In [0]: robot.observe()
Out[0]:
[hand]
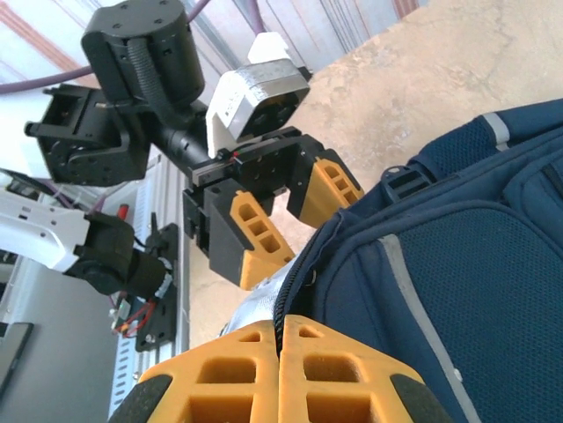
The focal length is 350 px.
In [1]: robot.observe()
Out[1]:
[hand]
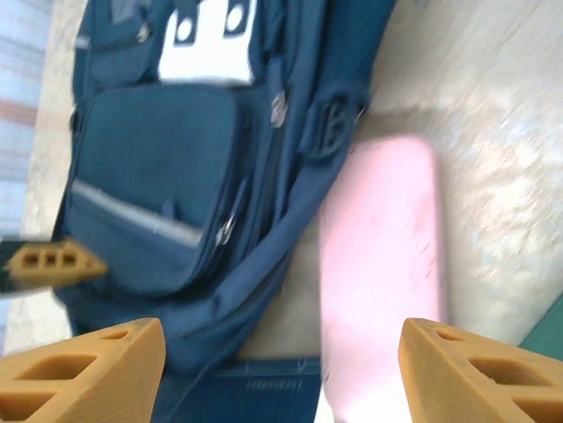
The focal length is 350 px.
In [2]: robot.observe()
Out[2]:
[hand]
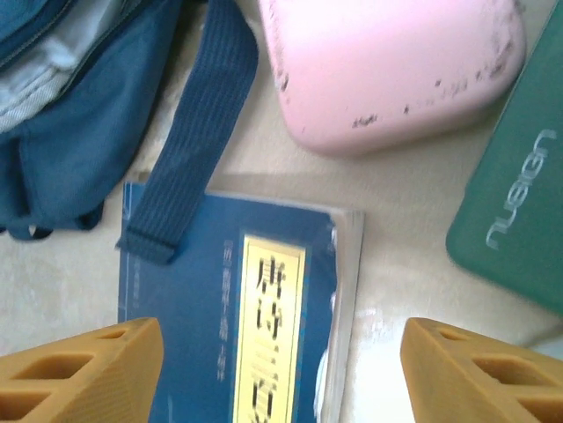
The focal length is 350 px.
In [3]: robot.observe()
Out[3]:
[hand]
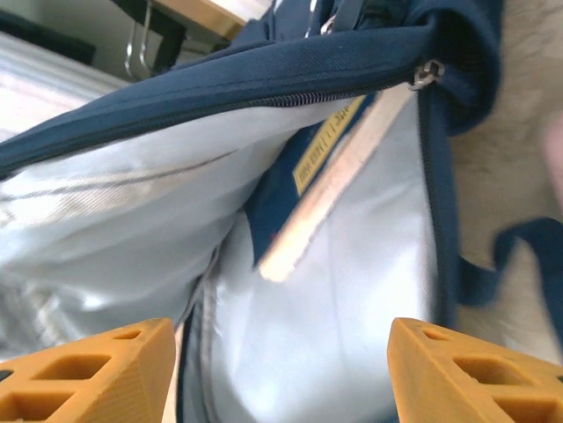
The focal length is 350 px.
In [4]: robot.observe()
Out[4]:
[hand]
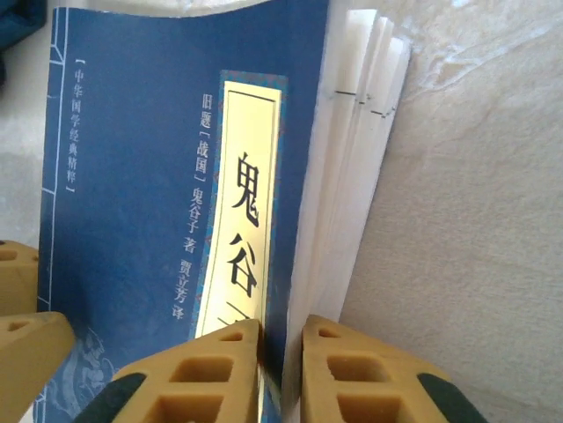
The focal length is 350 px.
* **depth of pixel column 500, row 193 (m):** 0.071
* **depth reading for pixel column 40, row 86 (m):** 0.161
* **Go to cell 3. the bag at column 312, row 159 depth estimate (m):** 0.237
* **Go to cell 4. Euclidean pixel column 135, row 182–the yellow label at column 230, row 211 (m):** 0.042
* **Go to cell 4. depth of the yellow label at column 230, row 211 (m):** 0.094
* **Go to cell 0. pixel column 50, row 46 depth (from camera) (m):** 0.538
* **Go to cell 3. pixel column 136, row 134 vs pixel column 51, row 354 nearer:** pixel column 51, row 354
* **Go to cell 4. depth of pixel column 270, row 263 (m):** 0.084
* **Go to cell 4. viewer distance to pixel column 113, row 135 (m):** 0.118
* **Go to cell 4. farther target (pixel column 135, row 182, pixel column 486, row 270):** pixel column 135, row 182
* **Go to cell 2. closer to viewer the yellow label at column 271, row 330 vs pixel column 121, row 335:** pixel column 121, row 335
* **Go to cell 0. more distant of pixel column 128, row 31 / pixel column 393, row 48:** pixel column 393, row 48
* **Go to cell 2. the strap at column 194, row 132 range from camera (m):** 0.152
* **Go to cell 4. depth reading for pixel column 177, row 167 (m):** 0.106
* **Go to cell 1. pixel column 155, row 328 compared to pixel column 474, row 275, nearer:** pixel column 155, row 328
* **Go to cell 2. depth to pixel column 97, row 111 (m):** 0.173
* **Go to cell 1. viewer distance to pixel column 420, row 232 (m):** 0.179
